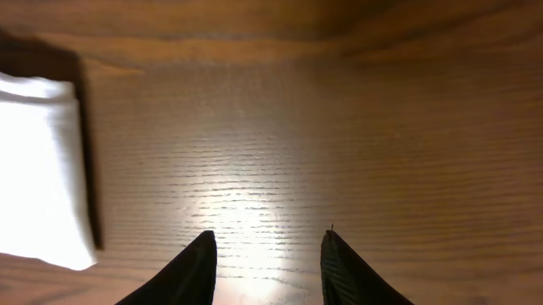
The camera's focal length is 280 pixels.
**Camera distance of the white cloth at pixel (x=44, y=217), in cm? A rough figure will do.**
22 cm

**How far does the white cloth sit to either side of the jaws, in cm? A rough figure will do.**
18 cm left

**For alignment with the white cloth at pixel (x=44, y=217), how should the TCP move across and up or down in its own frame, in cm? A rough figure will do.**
18 cm left, 7 cm down

